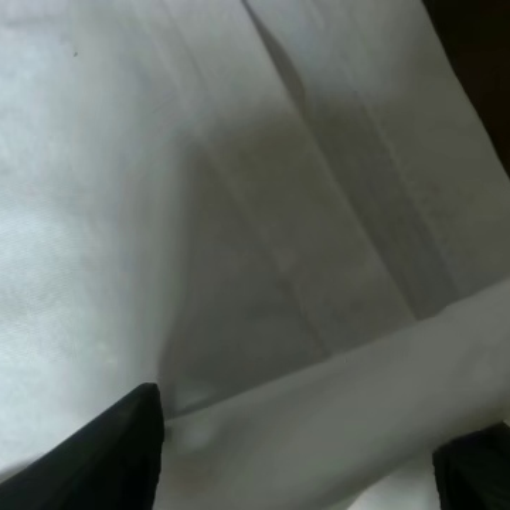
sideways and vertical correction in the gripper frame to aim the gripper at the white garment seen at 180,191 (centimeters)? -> 2.3 to the left / 4.3 up
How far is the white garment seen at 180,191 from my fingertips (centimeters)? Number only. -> 5.3
